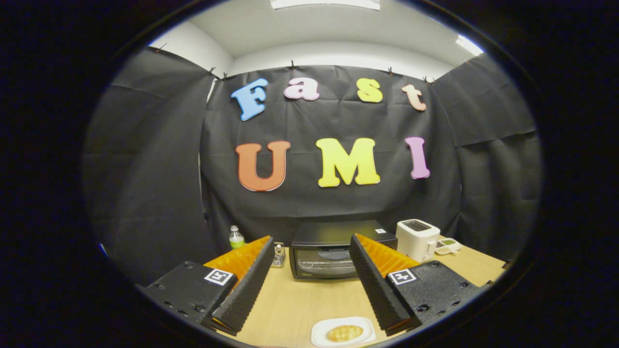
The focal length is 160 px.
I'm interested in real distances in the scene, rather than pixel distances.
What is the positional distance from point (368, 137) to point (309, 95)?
0.485 meters

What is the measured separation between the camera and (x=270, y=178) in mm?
803

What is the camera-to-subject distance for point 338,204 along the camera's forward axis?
0.801 m

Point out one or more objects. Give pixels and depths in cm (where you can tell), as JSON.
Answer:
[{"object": "golden bread roll", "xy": [344, 332]}, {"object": "green label", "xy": [235, 237], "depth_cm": 49.3}, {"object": "wooden table", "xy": [300, 299]}, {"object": "black toaster oven", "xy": [333, 249], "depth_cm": 40.2}, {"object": "white pop-up toaster", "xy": [417, 238], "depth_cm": 42.9}, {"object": "small white plate", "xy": [318, 333]}]

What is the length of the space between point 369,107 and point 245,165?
2.894ft

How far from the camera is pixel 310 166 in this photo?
82.7 centimetres

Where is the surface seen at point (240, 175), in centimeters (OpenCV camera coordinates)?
(-40.5, -0.9, 78.9)

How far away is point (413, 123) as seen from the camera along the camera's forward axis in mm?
870

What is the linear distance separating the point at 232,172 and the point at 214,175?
0.381 ft

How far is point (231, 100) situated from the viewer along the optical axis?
0.836 meters

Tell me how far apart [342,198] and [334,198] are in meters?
0.044

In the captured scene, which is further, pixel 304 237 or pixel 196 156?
pixel 196 156

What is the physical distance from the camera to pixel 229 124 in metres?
0.813

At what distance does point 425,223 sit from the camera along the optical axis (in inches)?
20.80

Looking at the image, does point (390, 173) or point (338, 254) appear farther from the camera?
point (390, 173)

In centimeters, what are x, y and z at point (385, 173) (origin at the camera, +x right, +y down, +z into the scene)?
(41.4, -1.9, 83.1)

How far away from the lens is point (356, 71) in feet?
3.031

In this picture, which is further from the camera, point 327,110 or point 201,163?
point 327,110
